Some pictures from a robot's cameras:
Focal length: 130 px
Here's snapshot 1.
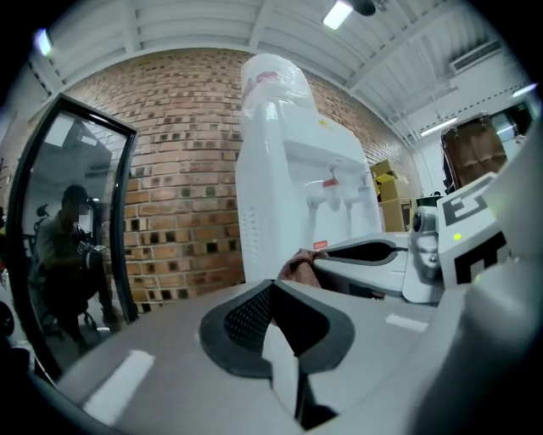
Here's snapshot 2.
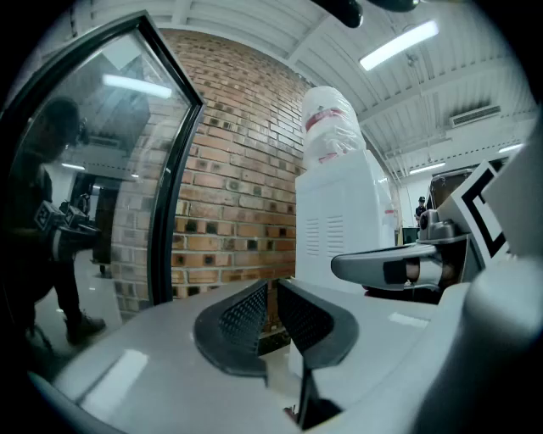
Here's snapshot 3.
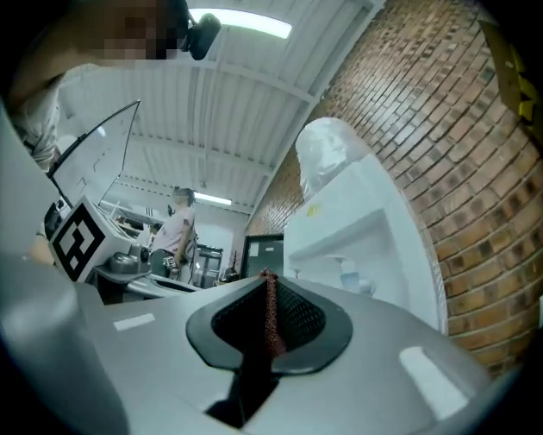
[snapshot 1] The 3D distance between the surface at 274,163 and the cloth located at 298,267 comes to 0.132 meters.
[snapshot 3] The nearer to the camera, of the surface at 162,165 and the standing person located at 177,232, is the standing person located at 177,232.
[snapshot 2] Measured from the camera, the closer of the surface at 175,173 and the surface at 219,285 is the surface at 175,173.
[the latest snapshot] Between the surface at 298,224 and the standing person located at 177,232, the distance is 1.273 meters.
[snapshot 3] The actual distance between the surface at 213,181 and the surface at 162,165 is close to 1.362 meters.
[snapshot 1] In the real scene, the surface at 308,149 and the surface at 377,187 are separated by 0.712 meters, point to point.
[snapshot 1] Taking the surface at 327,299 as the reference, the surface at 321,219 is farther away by 0.150 meters.
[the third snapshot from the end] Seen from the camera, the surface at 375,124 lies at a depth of 1.458 meters.
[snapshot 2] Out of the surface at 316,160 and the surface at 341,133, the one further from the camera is the surface at 316,160.
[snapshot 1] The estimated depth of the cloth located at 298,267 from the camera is 0.135 meters.
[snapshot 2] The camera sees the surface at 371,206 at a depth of 0.254 meters.
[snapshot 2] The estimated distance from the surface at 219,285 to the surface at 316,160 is 0.602 meters.
